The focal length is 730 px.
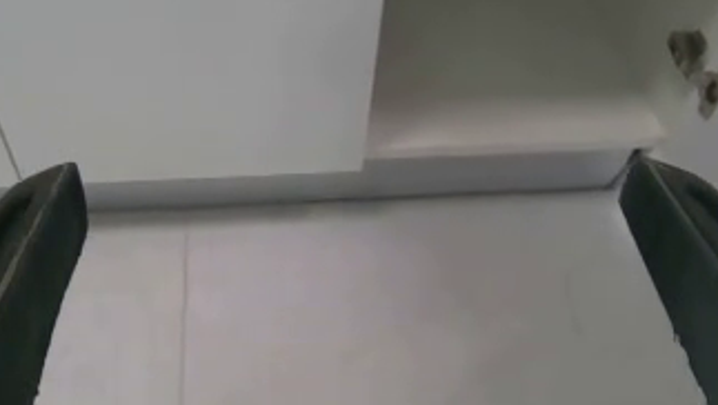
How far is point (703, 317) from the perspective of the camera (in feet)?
0.351

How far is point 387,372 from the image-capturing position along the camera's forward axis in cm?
81.2

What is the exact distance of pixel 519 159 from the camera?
96.1cm

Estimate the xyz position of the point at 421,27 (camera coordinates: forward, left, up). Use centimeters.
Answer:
(100.7, -8.0, 23.7)

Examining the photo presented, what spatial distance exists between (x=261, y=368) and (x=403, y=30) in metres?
0.493

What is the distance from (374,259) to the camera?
91.2 cm

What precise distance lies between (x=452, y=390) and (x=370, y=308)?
13.4 cm

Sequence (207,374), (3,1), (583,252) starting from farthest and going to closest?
(583,252), (207,374), (3,1)

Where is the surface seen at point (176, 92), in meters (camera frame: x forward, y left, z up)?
(0.733, 0.188, 0.112)

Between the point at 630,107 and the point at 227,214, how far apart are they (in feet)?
1.726

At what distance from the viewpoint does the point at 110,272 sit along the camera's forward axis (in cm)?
85.7

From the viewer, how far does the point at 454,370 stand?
823 mm

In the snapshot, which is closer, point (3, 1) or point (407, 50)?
point (3, 1)

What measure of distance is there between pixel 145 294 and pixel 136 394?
0.128 meters

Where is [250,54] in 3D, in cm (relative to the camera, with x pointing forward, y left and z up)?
(71.2, 11.0, 14.5)

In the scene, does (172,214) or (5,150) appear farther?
(172,214)

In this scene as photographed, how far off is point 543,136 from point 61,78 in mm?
544

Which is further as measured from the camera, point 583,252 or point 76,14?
point 583,252

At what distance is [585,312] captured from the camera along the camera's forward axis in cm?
89.9

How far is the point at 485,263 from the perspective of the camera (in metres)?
0.928

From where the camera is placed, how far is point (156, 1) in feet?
2.136

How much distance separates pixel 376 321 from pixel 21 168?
0.435 metres

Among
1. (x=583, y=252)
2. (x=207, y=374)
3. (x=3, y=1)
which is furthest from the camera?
(x=583, y=252)
